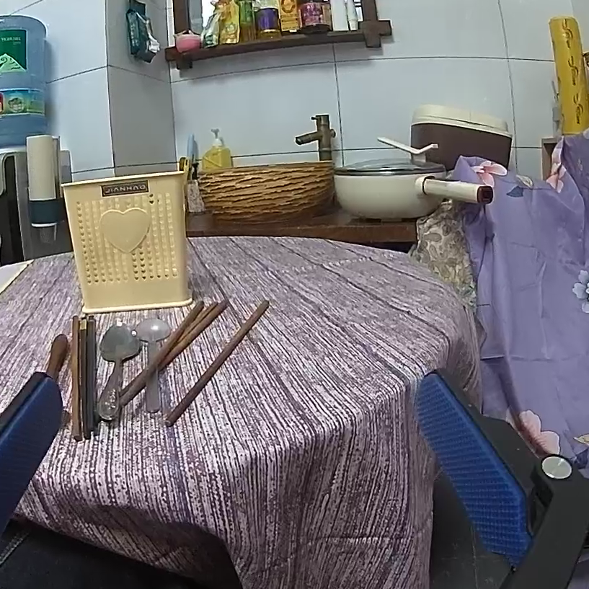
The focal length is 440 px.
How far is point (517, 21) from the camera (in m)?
1.096
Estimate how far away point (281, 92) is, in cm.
138.9
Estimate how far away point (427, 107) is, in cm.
110.6
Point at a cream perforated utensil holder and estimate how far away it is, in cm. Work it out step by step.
Pixel: (127, 223)
Edges: (73, 248), (186, 238)
Size in the image = √((186 − 73)² + (248 − 238)²) = 113 px
Real size ≈ 12.9 cm
Depth = focal length × real size ÷ size in the image = 440 × 12.9 ÷ 113 = 50.2 cm
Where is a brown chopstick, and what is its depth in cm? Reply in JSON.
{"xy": [171, 418], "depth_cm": 26.8}
